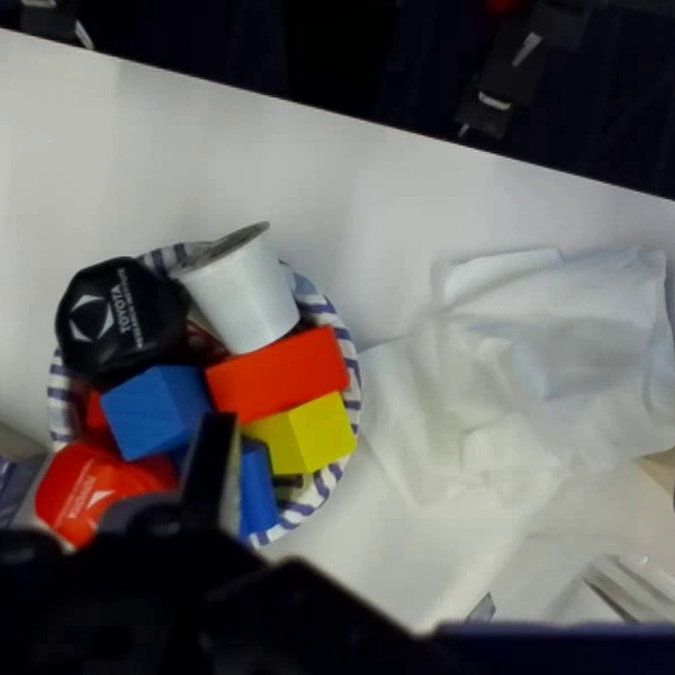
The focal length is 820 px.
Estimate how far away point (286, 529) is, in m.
0.395
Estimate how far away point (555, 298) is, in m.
0.411
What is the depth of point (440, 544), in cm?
43.1
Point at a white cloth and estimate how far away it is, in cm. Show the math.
Pixel: (523, 391)
Endpoints: (502, 255), (532, 506)
Apparent size = sqrt((532 - 502)^2 + (506 - 255)^2) = 253 px
Physical size: about 12.8 cm
Distance from the camera = focal length * physical size / apparent size = 820 * 12.8 / 253 = 41.5 cm
